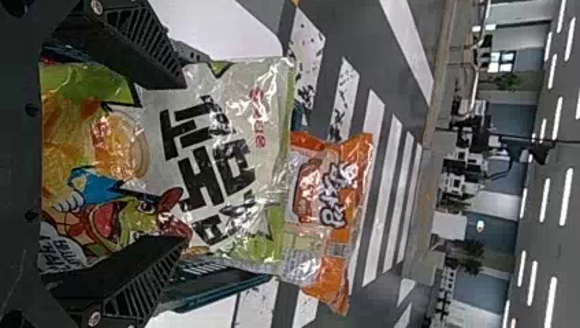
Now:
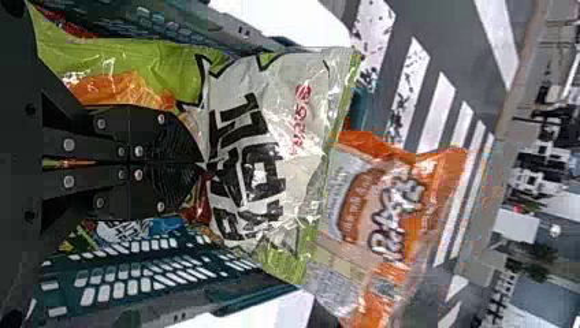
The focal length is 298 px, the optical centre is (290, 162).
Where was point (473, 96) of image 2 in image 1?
[401, 111]
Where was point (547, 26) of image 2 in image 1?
[451, 50]
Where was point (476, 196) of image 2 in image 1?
[413, 201]
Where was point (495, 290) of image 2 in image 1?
[440, 289]
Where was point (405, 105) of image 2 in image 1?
[342, 120]
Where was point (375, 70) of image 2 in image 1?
[311, 87]
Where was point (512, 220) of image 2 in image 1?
[445, 221]
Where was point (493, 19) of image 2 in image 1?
[408, 43]
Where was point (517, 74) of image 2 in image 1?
[434, 91]
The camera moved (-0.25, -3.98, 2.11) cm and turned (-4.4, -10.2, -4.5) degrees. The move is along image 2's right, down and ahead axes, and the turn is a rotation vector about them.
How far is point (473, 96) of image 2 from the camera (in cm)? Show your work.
In image 1: (401, 111)
Lens distortion: small
Without the rotation = (401, 111) rotated by (4.4, 10.2, 4.5) degrees = (474, 93)
Parallax in y = 93 − 96 = -3 px, too small to triangulate
Estimated depth ≈ 368.6 cm
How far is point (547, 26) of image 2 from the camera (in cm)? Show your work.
In image 1: (451, 50)
Lens distortion: small
Without the rotation = (451, 50) rotated by (4.4, 10.2, 4.5) degrees = (546, 24)
Parallax in y = 24 − 26 = -2 px, too small to triangulate
Estimated depth ≈ 511.0 cm
